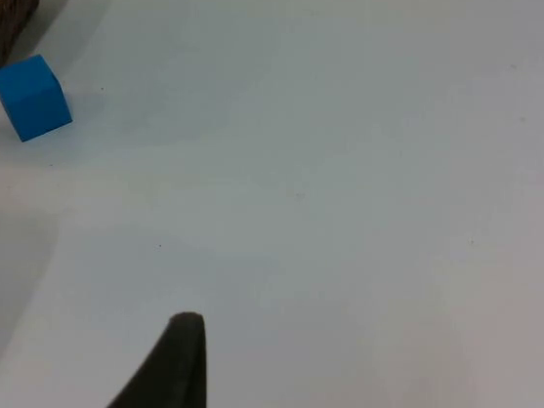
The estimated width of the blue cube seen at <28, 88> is 50 millimetres.
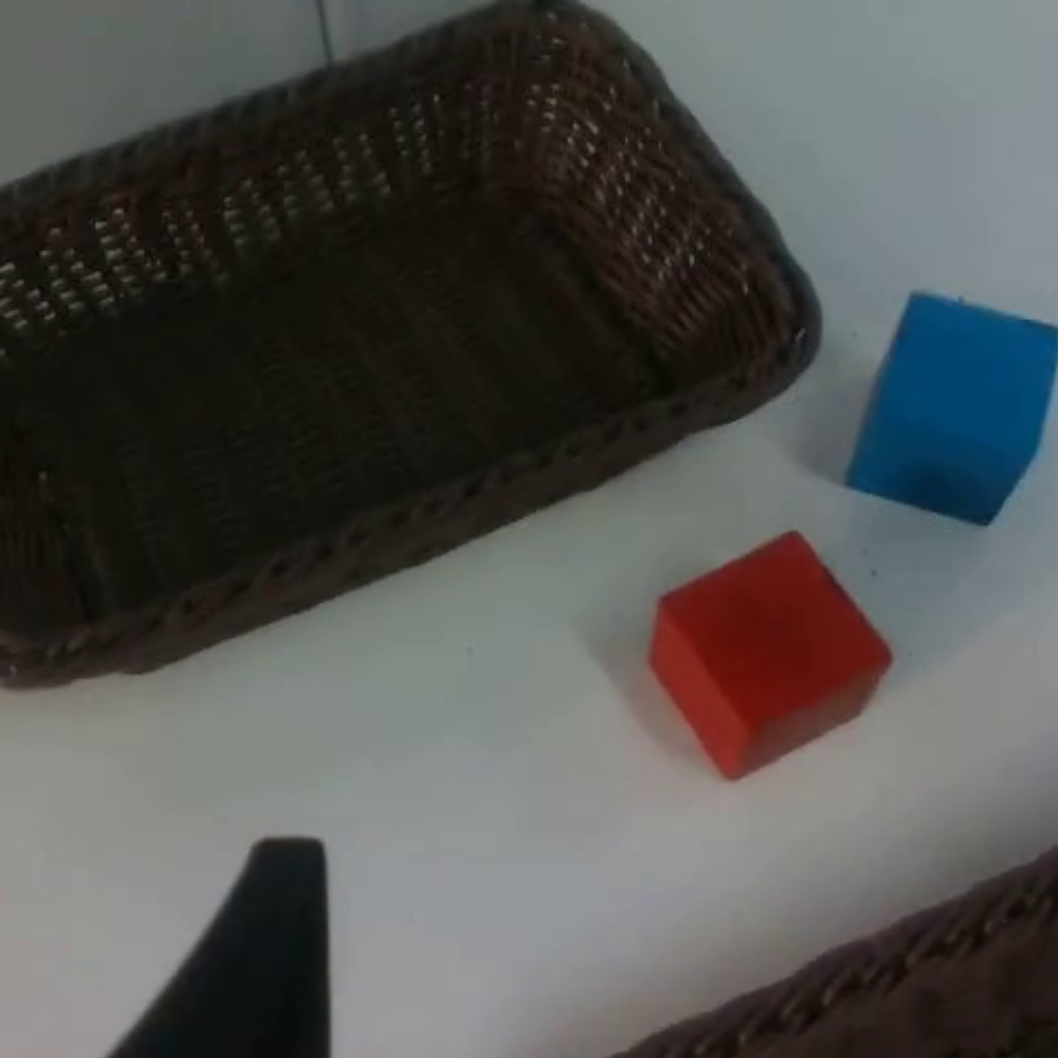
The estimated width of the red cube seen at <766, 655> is 63 millimetres.
